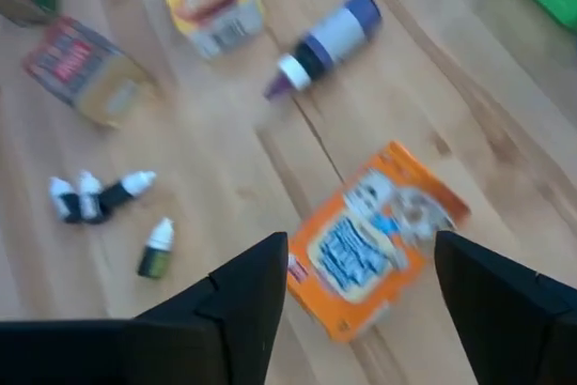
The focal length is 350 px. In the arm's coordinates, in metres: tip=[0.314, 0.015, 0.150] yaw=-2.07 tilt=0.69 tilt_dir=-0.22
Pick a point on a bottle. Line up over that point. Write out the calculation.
Bottle: pixel (342, 32)
Going straight down, the gripper lands at: (395, 275)
Gap right in the picture ≈ -0.034 m
Gap up in the picture ≈ 0.194 m
Picture right, in the arm's axes = (cos(yaw), sin(yaw)) = (cos(-2.07), sin(-2.07)) = (-0.479, -0.878)
Picture up, in the arm's axes = (-sin(yaw), cos(yaw)) = (0.878, -0.479)
Move = gap right × picture right + gap up × picture up = -0.034 × (-0.479, -0.878) + 0.194 × (0.878, -0.479) = (0.187, -0.063) m
Target = tip + move = (0.314, 0.015) + (0.187, -0.063) = (0.501, -0.048) m
Distance to move = √(0.187² + (-0.063)²) = 0.197 m
Lined up already (within 0.02 m)? 0.197 ≥ 0.02, so no
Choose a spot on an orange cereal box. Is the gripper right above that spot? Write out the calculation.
Orange cereal box: pixel (361, 245)
Going straight down, the gripper lands at: (395, 275)
Gap right in the picture ≈ -0.021 m
Gap up in the picture ≈ 0.019 m
Picture right, in the arm's axes = (cos(yaw), sin(yaw)) = (cos(-2.07), sin(-2.07)) = (-0.479, -0.878)
Picture up, in the arm's axes = (-sin(yaw), cos(yaw)) = (0.878, -0.479)
Move = gap right × picture right + gap up × picture up = -0.021 × (-0.479, -0.878) + 0.019 × (0.878, -0.479) = (0.027, 0.009) m
Target = tip + move = (0.314, 0.015) + (0.027, 0.009) = (0.341, 0.024) m
Distance to move = √(0.027² + 0.009²) = 0.028 m
Lined up (within 0.02 m)? 0.028 ≥ 0.02, so no
